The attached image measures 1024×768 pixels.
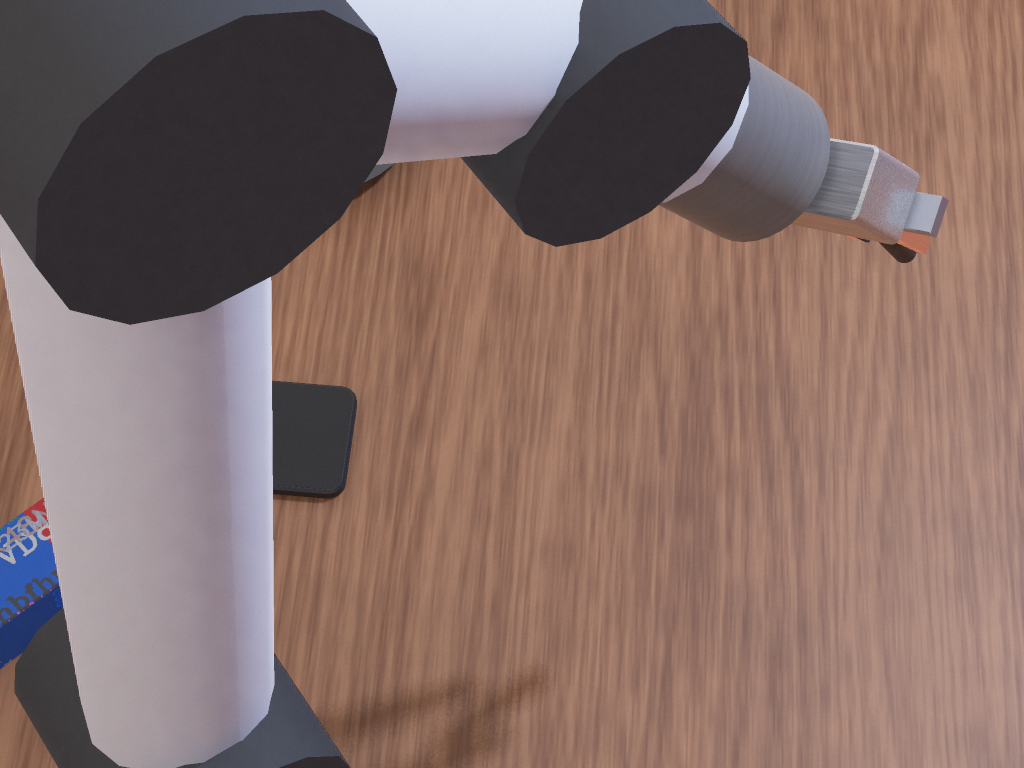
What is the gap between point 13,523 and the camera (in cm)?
102.4

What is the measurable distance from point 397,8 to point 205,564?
19.8 cm

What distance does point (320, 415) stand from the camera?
1100 millimetres

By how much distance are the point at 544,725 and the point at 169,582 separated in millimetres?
413

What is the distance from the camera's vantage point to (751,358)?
3.739ft

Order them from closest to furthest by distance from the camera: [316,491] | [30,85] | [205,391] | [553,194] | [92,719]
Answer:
[30,85] → [205,391] → [553,194] → [92,719] → [316,491]

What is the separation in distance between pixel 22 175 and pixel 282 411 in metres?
0.666

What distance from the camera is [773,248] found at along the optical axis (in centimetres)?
118.3

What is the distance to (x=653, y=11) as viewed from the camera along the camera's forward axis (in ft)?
2.060

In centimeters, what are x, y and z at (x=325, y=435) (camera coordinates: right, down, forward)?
(-10.2, 2.8, 109.3)

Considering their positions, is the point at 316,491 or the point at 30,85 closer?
the point at 30,85

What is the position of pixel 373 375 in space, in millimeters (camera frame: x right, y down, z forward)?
(-78, -5, 1126)

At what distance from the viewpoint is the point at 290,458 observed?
108.5 centimetres

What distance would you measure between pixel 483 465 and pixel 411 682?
0.443ft

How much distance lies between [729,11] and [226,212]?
0.860 metres

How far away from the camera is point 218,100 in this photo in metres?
0.446

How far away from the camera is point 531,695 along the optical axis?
1.021 m

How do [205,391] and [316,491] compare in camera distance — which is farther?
[316,491]

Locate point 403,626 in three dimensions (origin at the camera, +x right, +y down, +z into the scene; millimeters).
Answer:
(-56, 126, 1041)

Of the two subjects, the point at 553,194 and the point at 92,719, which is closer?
the point at 553,194

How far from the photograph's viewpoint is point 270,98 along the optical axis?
1.496 ft

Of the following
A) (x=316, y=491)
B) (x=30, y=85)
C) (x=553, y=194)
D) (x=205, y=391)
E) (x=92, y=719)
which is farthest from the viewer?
(x=316, y=491)

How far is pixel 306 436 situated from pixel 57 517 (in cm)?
46.7
